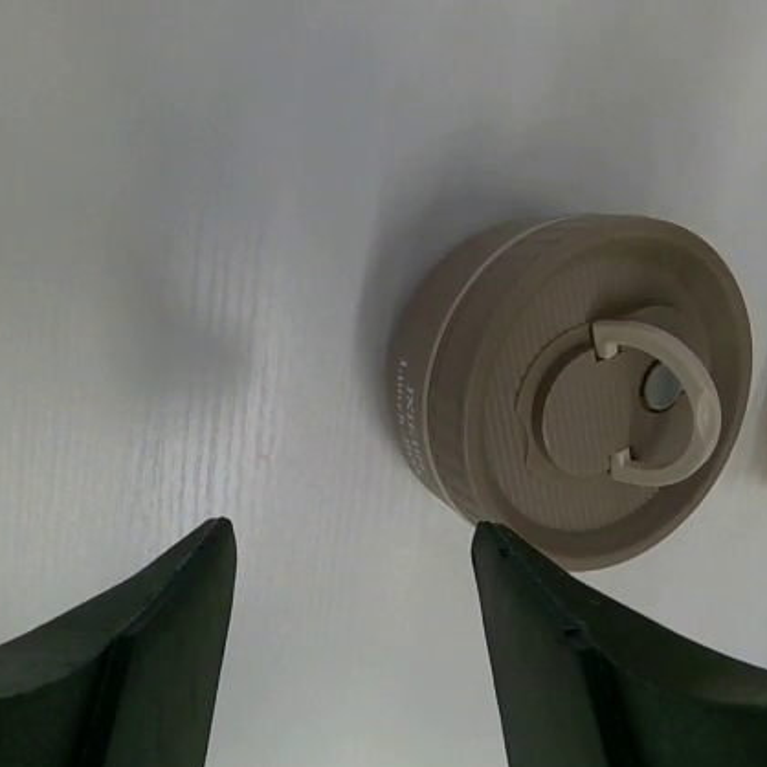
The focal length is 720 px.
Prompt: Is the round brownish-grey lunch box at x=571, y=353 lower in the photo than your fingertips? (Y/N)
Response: N

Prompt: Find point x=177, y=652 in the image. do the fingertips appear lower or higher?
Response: higher

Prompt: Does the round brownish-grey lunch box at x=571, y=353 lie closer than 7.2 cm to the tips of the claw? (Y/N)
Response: N

